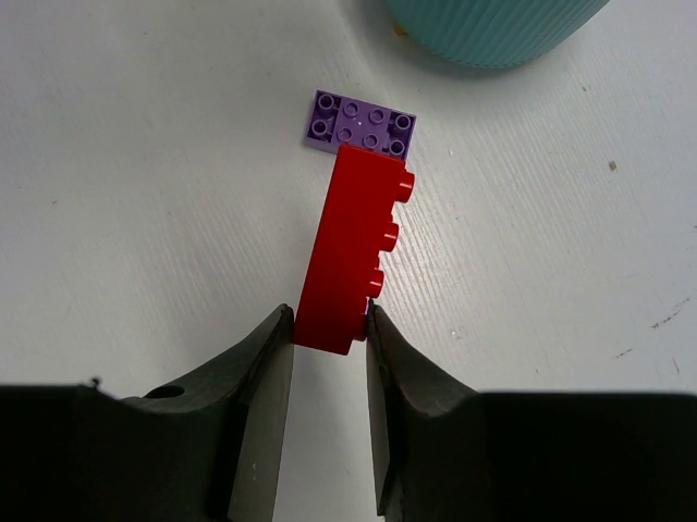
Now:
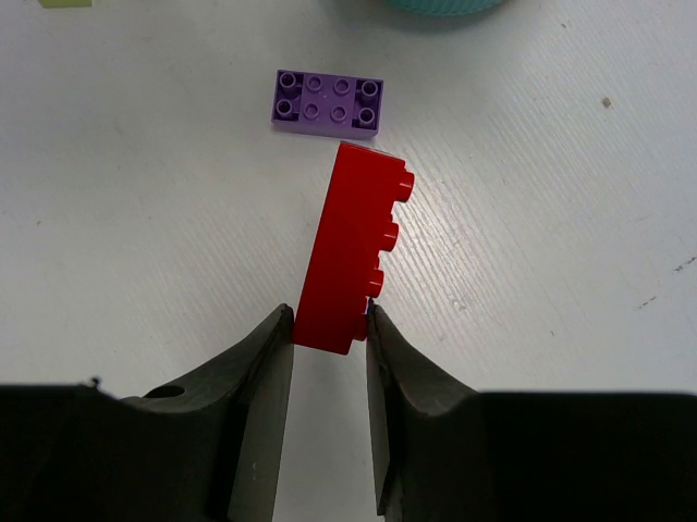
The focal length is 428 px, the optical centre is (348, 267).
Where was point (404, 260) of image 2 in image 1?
[411, 287]
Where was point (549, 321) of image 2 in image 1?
[536, 360]
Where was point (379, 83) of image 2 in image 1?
[412, 118]
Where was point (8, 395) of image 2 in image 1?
on the gripper
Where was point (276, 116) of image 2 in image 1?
[310, 135]
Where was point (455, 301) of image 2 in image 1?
[453, 331]
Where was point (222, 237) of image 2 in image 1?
[239, 242]
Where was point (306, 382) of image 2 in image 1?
[303, 391]
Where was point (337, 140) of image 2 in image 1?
hidden
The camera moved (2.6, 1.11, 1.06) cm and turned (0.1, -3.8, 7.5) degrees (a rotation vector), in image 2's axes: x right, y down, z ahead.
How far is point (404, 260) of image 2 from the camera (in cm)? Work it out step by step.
Same point in image 1: (411, 287)
Lens distortion: small
Without the rotation = (411, 287) rotated by (-0.1, 3.8, -7.5) degrees = (442, 278)
Parallax in x = 442 - 404 = 38 px
Pixels from centre = 442 - 348 = 94 px
Depth = (focal length * move right - pixels from centre * move ahead) / parallax = (428 * 2.6 - 94 * 1.06) / 38 = (1112.8 - 99.64) / 38 = 1013.16 / 38 = 26.7 cm
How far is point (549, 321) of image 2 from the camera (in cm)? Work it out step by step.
Same point in image 1: (536, 360)
Lens distortion: small
Without the rotation = (536, 360) rotated by (-0.1, 3.8, -7.5) degrees = (582, 336)
Parallax in x = 582 - 549 = 33 px
Pixels from centre = 582 - 348 = 234 px
Depth = (focal length * move right - pixels from centre * move ahead) / parallax = (428 * 2.6 - 234 * 1.06) / 33 = (1112.8 - 248.04) / 33 = 864.76 / 33 = 26.2 cm
